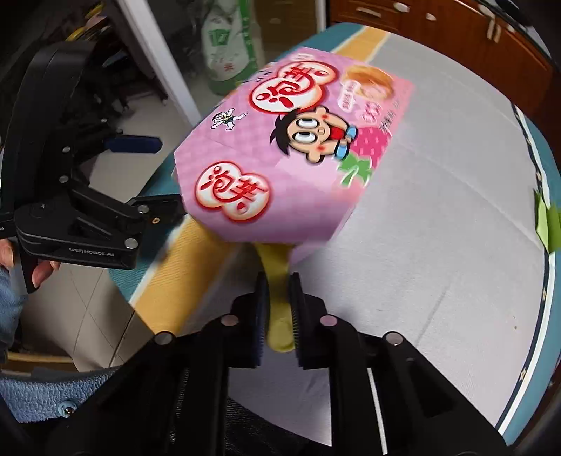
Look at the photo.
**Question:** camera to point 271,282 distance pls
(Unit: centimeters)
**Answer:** About 11.8 cm.

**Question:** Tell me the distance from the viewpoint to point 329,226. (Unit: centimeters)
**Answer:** About 9.2 cm.

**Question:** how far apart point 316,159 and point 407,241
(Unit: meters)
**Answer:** About 0.087 m.

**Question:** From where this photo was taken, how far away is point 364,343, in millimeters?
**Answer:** About 70 mm.

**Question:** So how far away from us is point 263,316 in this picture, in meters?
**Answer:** About 0.087 m.

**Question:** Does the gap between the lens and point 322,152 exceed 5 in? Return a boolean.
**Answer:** False

